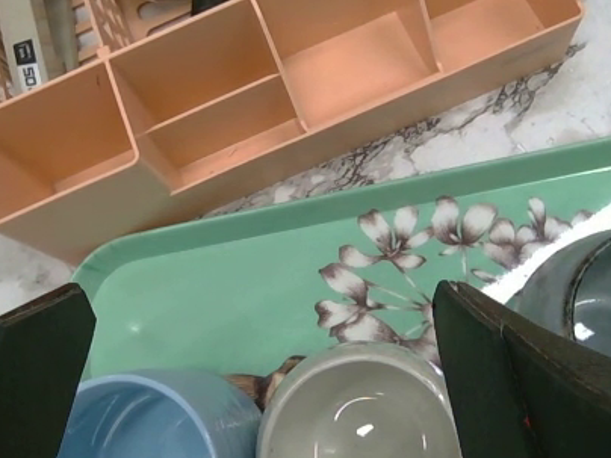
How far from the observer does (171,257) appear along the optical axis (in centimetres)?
34.8

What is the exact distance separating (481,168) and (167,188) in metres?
0.171

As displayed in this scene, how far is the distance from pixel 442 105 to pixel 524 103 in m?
0.049

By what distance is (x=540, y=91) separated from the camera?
35.2cm

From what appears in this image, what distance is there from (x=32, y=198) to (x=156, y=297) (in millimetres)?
91

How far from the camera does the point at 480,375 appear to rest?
4.64 inches

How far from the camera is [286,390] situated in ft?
0.780

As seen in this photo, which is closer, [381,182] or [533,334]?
[533,334]

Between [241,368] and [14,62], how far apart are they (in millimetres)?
231

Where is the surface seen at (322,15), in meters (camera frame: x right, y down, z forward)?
(0.010, -0.119, 0.329)

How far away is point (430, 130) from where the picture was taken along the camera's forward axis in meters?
0.354

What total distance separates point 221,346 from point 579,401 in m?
0.268

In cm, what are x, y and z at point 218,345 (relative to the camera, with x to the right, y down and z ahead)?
(-4.8, 6.5, 33.0)

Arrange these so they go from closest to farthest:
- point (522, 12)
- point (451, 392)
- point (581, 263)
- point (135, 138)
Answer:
1. point (451, 392)
2. point (581, 263)
3. point (135, 138)
4. point (522, 12)

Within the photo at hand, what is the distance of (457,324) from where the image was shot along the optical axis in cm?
13.3

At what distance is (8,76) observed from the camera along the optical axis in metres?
0.371

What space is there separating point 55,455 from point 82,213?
0.191 meters

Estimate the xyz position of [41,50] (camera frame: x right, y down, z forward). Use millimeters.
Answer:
(-162, -109, 357)

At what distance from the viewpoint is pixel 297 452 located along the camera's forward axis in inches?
10.58

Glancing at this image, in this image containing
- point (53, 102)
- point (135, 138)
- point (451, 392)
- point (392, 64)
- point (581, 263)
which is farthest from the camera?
point (392, 64)

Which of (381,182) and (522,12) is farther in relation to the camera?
(522,12)

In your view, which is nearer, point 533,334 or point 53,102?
point 533,334

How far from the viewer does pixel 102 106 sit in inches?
12.76
